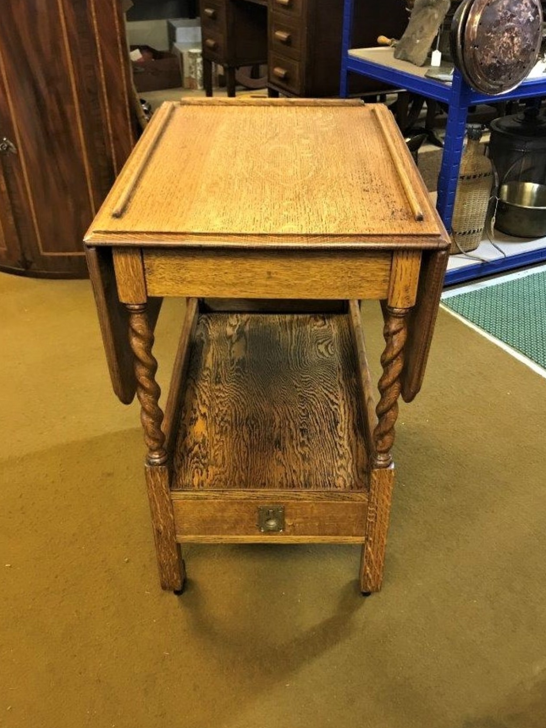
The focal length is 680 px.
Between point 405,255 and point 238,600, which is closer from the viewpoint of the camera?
point 405,255

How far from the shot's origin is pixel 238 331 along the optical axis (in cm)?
174

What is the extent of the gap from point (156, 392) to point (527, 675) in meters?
0.86

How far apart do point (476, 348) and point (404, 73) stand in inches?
39.0

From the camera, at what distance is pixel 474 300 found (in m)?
2.44

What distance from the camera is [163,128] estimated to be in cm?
142

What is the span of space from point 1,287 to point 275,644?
1.79m

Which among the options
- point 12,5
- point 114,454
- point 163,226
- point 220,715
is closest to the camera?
point 163,226

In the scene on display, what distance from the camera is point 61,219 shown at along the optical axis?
7.99 feet

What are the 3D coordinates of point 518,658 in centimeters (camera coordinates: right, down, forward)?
(47, 56, 128)

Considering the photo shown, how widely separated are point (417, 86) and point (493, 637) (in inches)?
69.4

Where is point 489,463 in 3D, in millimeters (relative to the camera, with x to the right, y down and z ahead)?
(551, 254, 1723)

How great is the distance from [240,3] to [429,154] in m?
1.30

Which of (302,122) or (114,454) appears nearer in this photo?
(302,122)

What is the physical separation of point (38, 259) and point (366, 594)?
1.79 metres

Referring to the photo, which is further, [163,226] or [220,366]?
[220,366]

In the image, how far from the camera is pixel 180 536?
1.30 m

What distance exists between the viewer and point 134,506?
1.60m

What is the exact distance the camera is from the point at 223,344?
5.53ft

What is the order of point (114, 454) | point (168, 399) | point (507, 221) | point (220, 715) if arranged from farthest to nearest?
1. point (507, 221)
2. point (114, 454)
3. point (168, 399)
4. point (220, 715)

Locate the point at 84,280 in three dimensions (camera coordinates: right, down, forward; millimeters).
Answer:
(-716, -318, 2575)

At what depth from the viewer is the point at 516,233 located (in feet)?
9.02

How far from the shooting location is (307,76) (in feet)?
9.54
